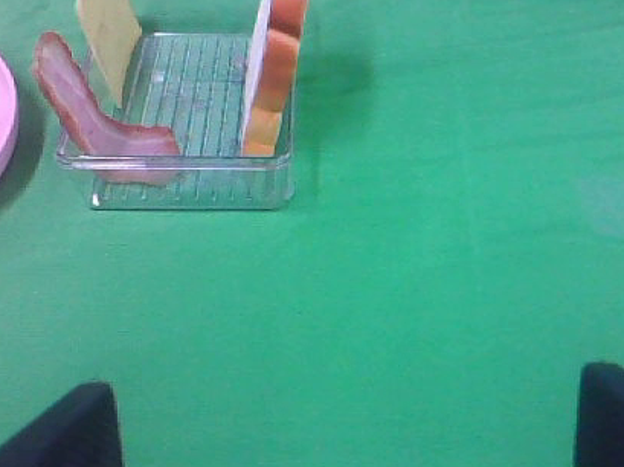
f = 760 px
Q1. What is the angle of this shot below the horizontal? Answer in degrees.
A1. 51

